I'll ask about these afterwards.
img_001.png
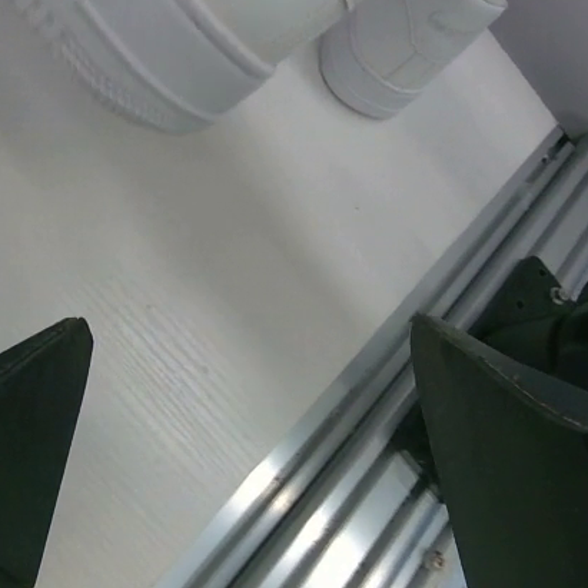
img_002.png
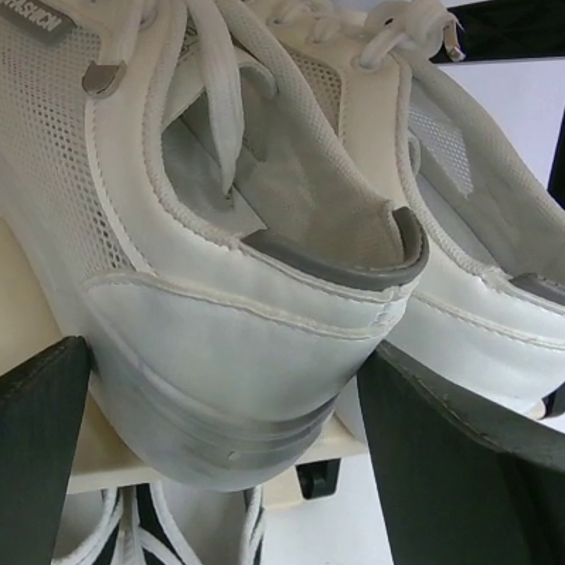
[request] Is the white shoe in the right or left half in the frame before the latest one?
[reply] left
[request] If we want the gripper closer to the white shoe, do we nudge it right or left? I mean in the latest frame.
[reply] right
